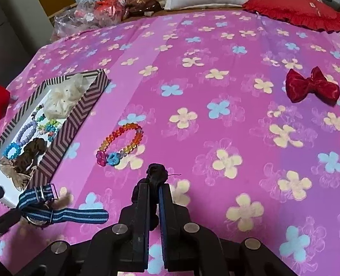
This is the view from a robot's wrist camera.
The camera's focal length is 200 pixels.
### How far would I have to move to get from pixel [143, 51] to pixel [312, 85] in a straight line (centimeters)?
~40.0 centimetres.

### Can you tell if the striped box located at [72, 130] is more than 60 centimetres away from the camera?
No.

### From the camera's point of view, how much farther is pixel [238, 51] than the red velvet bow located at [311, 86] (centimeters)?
~12.5 centimetres.

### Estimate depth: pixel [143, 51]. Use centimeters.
~47.4 centimetres.

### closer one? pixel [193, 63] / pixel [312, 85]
Pixel [312, 85].

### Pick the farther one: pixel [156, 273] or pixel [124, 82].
Pixel [124, 82].

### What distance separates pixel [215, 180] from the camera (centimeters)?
~22.5 centimetres.

